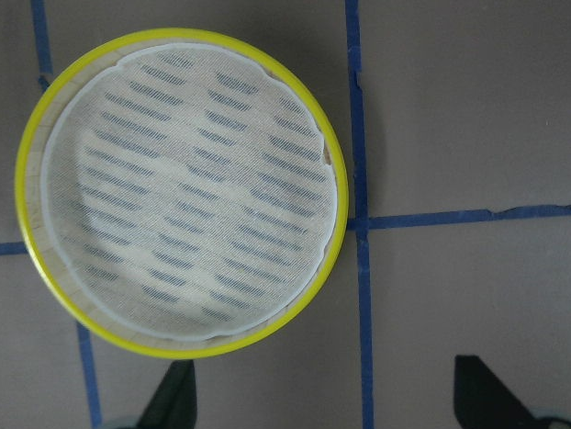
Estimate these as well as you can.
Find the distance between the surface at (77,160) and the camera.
32 centimetres.
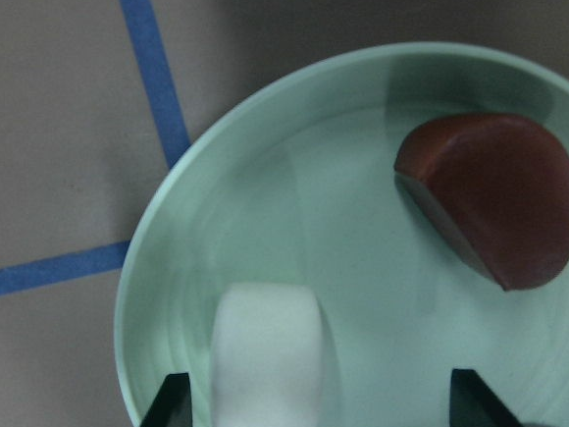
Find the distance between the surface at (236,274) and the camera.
17 centimetres.
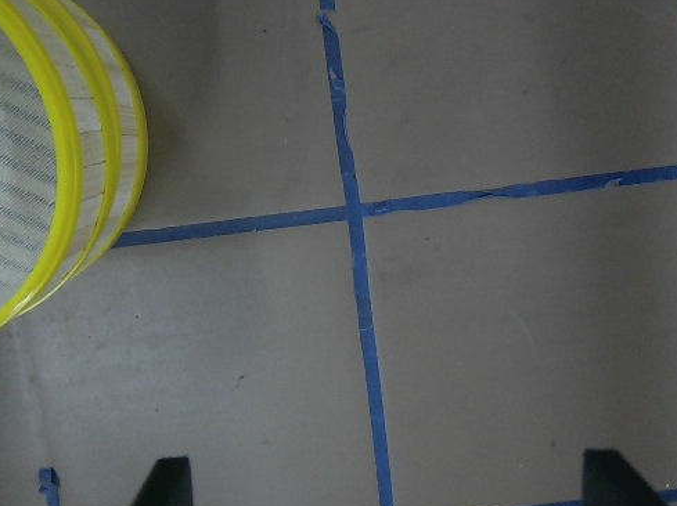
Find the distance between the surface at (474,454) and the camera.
48 centimetres.
